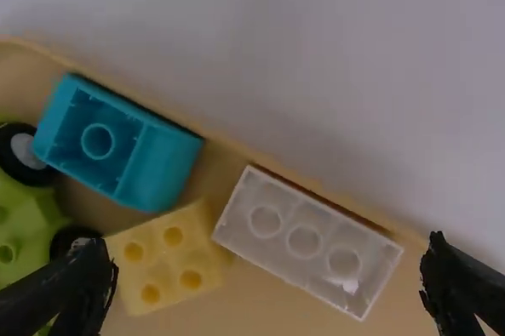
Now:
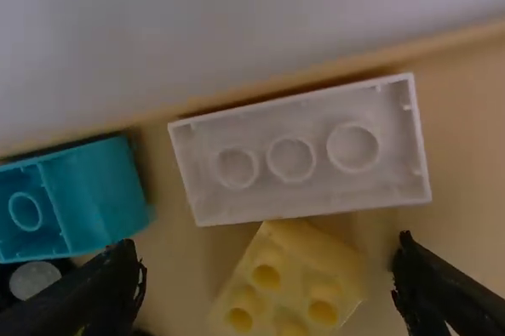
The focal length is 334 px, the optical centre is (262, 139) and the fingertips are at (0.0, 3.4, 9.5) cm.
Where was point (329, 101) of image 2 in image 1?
[351, 228]
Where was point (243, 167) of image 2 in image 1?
[269, 224]
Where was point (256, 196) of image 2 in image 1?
[259, 246]
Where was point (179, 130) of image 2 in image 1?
[251, 175]
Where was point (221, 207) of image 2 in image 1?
[230, 236]
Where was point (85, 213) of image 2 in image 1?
[145, 177]
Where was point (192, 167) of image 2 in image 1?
[236, 202]
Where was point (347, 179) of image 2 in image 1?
[325, 275]
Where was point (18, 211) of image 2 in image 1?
[91, 135]
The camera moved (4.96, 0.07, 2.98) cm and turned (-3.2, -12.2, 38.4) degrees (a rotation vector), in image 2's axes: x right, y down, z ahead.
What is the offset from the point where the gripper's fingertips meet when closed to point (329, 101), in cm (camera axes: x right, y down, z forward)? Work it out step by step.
Match in image 1: (351, 228)
Lens distortion: small
Corrected for the turn = (351, 228) rotated by (3.2, 12.2, -38.4) degrees = (461, 112)
Disparity in x = 461 - 329 = 132 px
Pixels from centre = 461 - 262 = 199 px
Depth = (focal length * move right - pixels from centre * move ahead) / disparity = (334 * 4.96 - 199 * 2.98) / 132 = (1656.64 - 593.02) / 132 = 1063.62 / 132 = 8.1 cm
Right of the camera = (x - centre x) * depth / focal length = (329 - 262) * 8.1 / 334 = 1.6 cm
Down from the camera = (y - centre y) * depth / focal length = (101 - 139) * 8.1 / 334 = -0.9 cm
From the fingertips = (right, down, depth) - fingertips = (1.6, -0.9, 8.1) - (0.0, 3.4, 9.5) = (1.6, -4.3, -1.4) cm
Would closing now pinch that exact spot? no
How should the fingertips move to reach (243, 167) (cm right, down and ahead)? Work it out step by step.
Match in image 1: (269, 224)
Lens distortion: small
Corrected for the turn = (269, 224) rotated by (3.2, 12.2, -38.4) degrees = (383, 162)
Disparity in x = 383 - 243 = 140 px
Pixels from centre = 383 - 262 = 121 px
Depth = (focal length * move right - pixels from centre * move ahead) / disparity = (334 * 4.96 - 121 * 2.98) / 140 = (1656.64 - 360.58) / 140 = 1296.06 / 140 = 9.3 cm
Right of the camera = (x - centre x) * depth / focal length = (243 - 262) * 9.3 / 334 = -0.5 cm
Down from the camera = (y - centre y) * depth / focal length = (167 - 139) * 9.3 / 334 = 0.8 cm
From the fingertips = (right, down, depth) - fingertips = (-0.5, 0.8, 9.3) - (0.0, 3.4, 9.5) = (-0.5, -2.6, -0.2) cm
Would closing now pinch that exact spot? no
